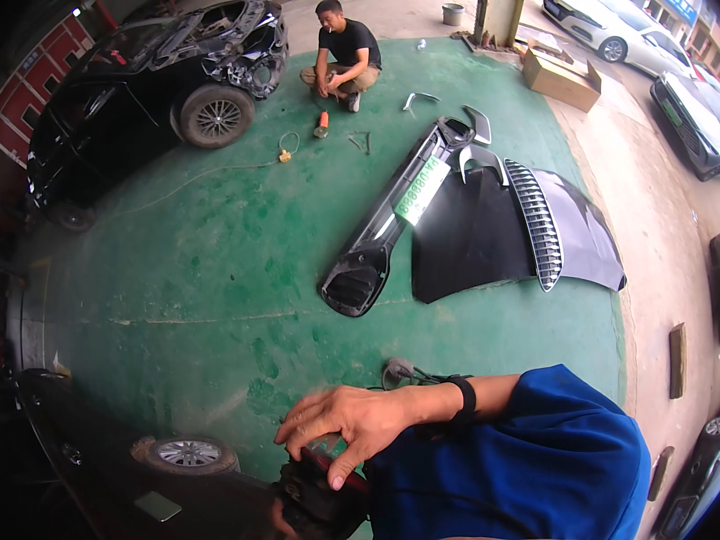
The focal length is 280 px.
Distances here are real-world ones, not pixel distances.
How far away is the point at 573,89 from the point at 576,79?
0.14 meters

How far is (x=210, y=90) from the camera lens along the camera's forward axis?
1355 millimetres

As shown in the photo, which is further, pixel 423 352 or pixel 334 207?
pixel 334 207

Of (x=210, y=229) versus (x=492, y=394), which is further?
(x=210, y=229)

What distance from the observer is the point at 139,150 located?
5.043 ft

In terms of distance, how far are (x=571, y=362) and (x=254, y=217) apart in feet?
7.07

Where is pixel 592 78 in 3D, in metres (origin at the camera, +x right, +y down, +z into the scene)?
(2.036, -1.657, 1.298)

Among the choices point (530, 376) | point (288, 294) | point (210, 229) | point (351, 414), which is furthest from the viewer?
point (210, 229)

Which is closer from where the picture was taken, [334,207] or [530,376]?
[530,376]

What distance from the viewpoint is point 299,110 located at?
1.86m

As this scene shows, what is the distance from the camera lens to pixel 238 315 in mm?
1540

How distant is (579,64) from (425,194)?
8.145ft

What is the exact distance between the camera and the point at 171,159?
1763 millimetres

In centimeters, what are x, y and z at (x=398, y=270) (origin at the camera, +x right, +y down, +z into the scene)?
(20.8, 0.3, 148.3)

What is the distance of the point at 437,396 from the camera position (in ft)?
0.99

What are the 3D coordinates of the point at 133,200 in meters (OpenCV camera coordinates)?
(-2.001, -0.574, 1.758)

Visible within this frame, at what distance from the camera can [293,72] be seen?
1954 mm

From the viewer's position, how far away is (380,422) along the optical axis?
26.9 cm

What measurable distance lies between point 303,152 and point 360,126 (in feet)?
1.45

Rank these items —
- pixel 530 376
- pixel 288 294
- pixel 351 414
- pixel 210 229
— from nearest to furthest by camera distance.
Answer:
pixel 351 414 → pixel 530 376 → pixel 288 294 → pixel 210 229

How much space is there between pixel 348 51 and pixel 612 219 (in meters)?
2.36

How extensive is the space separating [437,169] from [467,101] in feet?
2.87

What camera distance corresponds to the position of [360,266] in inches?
56.26
